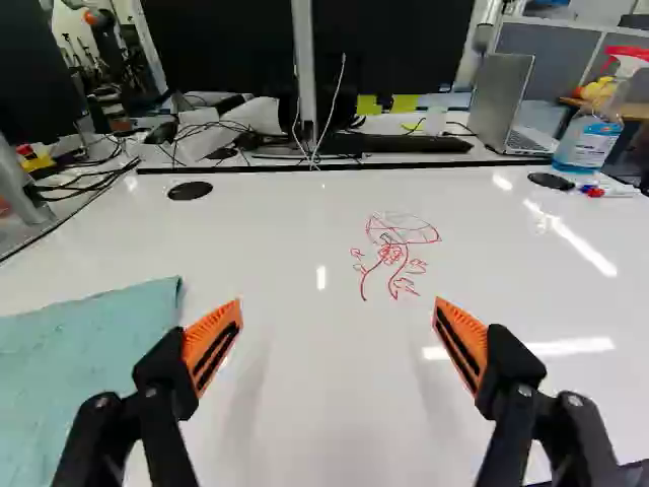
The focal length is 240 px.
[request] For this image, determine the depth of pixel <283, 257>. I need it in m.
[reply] 0.355 m
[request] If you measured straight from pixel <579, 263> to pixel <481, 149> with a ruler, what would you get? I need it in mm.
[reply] 496 mm
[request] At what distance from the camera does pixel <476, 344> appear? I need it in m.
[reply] 0.128 m
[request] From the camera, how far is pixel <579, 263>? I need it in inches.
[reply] 13.7 in
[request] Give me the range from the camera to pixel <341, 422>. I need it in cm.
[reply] 19.7 cm
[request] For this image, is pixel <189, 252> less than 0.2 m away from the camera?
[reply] no
